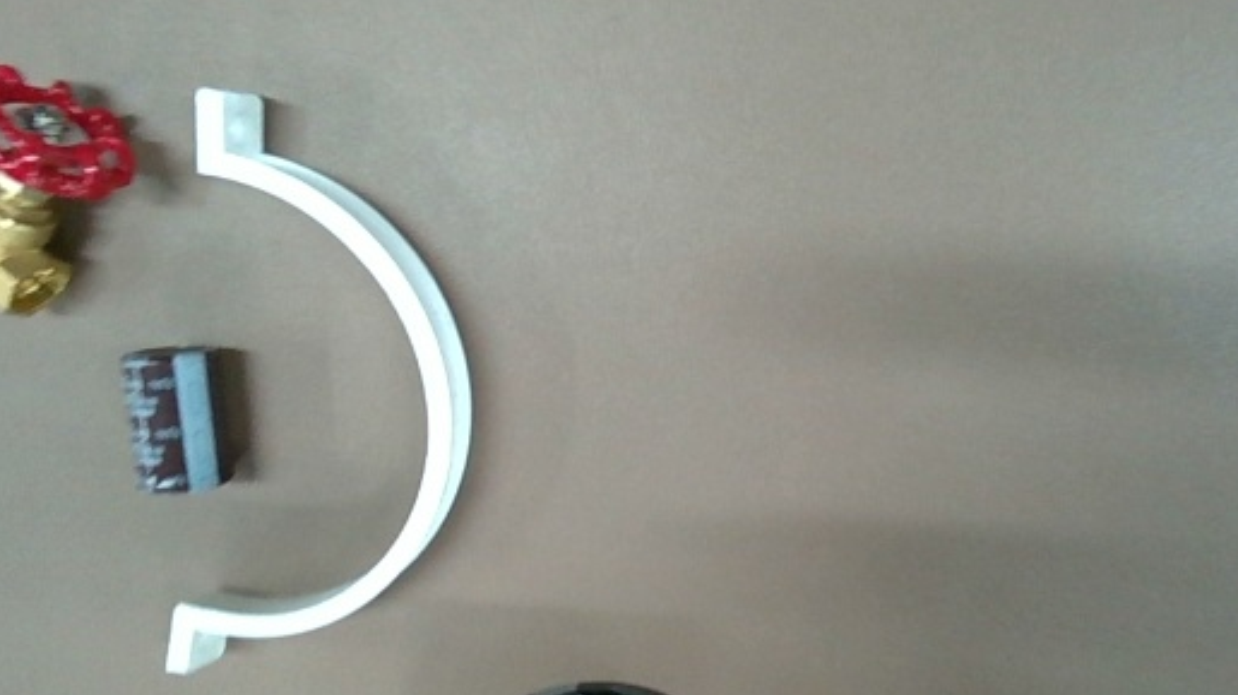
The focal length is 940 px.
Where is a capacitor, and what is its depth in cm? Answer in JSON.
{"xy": [171, 381], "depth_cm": 30.0}
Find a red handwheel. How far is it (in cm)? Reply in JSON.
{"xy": [63, 147], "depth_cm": 27.8}
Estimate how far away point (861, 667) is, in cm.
32.1
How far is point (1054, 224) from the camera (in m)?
0.281
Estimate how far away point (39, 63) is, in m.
0.307
